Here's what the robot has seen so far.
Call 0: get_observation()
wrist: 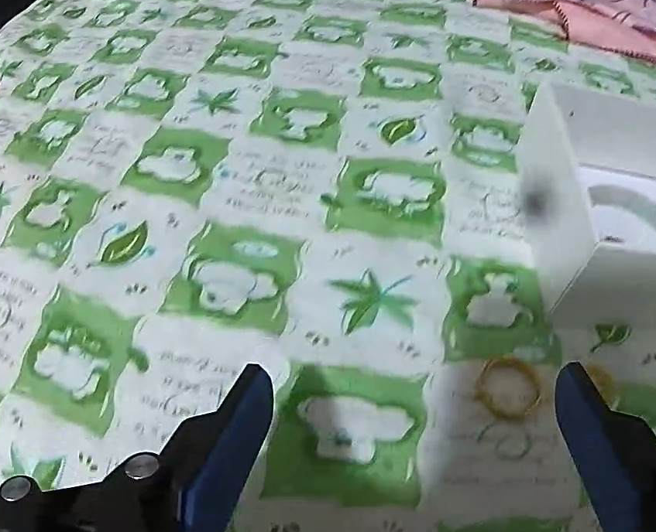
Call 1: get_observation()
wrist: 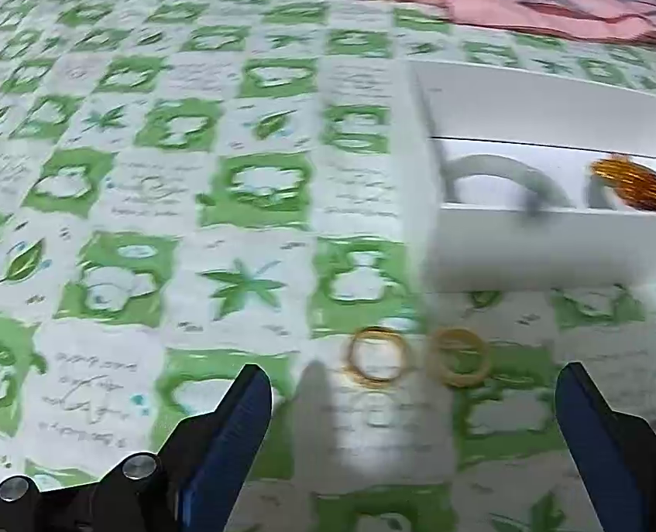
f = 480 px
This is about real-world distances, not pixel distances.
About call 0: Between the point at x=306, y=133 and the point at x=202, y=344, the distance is 11.2cm.
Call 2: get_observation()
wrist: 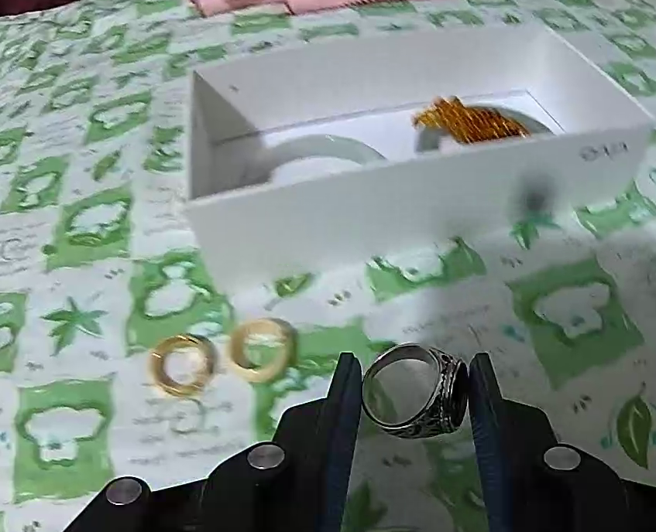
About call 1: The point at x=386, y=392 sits 14.9cm from the camera.
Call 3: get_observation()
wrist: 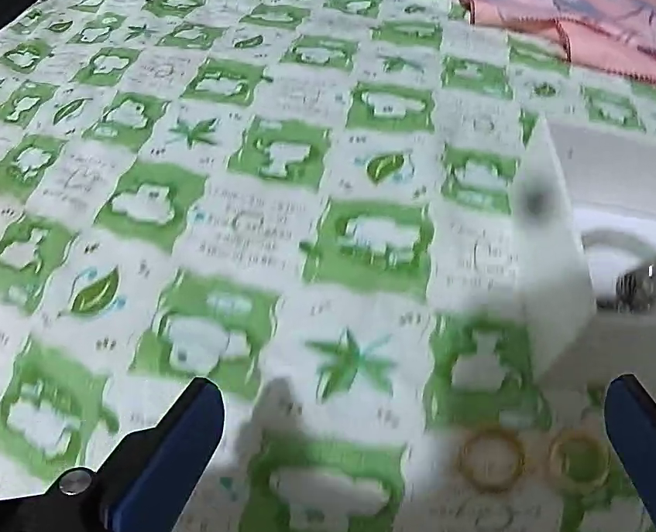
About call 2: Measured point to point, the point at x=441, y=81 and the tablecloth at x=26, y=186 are 23.8cm apart.
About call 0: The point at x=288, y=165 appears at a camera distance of 20.2cm.
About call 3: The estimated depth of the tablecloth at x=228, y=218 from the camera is 18.8cm.
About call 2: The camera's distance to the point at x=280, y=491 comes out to 7.2cm.
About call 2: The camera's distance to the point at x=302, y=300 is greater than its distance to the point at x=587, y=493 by 11.3cm.
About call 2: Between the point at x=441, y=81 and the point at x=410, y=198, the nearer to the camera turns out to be the point at x=410, y=198.
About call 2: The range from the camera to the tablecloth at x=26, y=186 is 22.9cm.
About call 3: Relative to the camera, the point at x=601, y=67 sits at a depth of 28.3cm.
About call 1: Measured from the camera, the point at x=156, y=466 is 7.9cm away.
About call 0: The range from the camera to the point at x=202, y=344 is 15.1cm.
